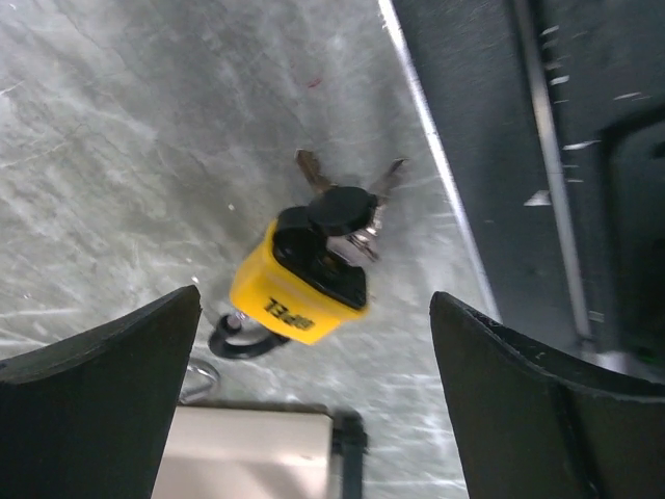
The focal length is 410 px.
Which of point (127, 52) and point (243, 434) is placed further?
point (243, 434)

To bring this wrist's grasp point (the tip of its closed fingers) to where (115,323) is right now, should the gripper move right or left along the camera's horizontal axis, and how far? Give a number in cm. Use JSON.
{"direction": "left", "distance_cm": 5.1}

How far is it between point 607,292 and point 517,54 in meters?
0.11

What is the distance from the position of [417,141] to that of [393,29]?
1.48 inches

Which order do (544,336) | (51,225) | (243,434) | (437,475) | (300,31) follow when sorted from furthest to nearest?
1. (437,475)
2. (243,434)
3. (544,336)
4. (51,225)
5. (300,31)

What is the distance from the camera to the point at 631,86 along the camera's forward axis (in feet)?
0.42

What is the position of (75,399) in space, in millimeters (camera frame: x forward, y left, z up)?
(78, 50, -29)

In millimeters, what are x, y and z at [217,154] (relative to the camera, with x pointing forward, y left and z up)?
(152, 43, 37)

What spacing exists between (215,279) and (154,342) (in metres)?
0.08

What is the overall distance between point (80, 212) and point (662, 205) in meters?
0.23

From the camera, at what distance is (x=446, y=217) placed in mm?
163

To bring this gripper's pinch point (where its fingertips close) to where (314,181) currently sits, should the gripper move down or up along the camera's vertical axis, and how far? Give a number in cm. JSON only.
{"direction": "up", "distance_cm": 4.5}

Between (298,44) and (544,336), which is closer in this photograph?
(298,44)

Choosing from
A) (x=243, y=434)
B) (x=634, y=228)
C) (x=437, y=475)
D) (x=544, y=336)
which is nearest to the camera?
(x=634, y=228)

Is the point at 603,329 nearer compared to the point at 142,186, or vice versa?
the point at 142,186

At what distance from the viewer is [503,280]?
0.18 metres

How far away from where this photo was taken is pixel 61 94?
0.14m

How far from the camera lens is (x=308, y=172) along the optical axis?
0.15m

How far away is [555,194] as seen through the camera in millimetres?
156

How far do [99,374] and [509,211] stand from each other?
0.15 metres

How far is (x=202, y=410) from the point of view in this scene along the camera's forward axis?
23.4 centimetres

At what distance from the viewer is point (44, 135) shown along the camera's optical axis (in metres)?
0.15

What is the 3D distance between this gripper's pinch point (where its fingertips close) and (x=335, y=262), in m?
0.02

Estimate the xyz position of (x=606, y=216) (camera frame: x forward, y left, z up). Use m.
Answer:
(0.156, -0.106, 0.014)

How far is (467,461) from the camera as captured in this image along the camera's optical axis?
0.361 ft

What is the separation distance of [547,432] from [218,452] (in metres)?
0.20

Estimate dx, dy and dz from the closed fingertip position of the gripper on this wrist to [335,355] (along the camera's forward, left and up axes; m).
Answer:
(0.063, -0.008, -0.036)
